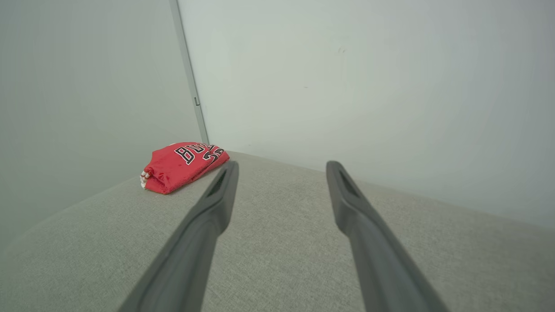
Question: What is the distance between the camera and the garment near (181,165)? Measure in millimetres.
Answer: approximately 488 millimetres

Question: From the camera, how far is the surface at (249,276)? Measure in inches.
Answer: approximately 9.8 inches

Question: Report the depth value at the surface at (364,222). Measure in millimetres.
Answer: approximately 72 millimetres

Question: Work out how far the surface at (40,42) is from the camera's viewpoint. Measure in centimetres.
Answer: approximately 55.2 centimetres

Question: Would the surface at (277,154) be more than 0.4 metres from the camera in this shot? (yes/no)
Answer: yes

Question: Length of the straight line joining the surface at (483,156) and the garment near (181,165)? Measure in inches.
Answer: approximately 25.6 inches

